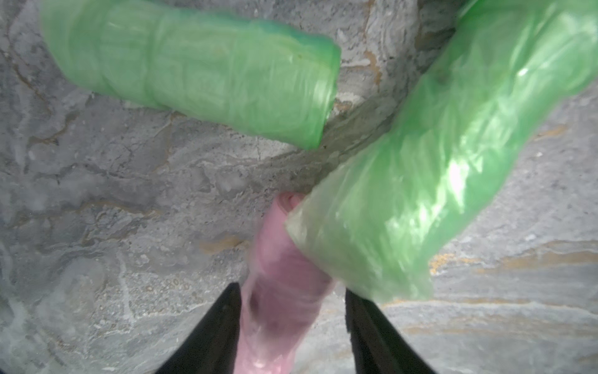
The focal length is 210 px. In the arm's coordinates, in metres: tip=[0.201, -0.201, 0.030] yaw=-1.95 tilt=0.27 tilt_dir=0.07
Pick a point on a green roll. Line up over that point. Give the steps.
Green roll: at (250, 74)
Where the gripper would land: (299, 263)
Error right in the image ≈ -0.012 m
Error up in the image ≈ 0.086 m
Image right, in the arm's axes = (cos(yaw), sin(yaw)) = (cos(-1.95), sin(-1.95)) = (-0.370, -0.929)
Image up, in the arm's axes = (-sin(yaw), cos(yaw)) = (0.929, -0.370)
Move = error right × image right + error up × image up = -0.012 × (-0.370, -0.929) + 0.086 × (0.929, -0.370) = (0.084, -0.021) m
Target = tip + move = (0.201, -0.201) + (0.084, -0.021) = (0.285, -0.222) m
Distance to move = √(0.084² + (-0.021)²) = 0.087 m
Lined up before the move (within 0.02 m)? 0.087 ≥ 0.02, so no
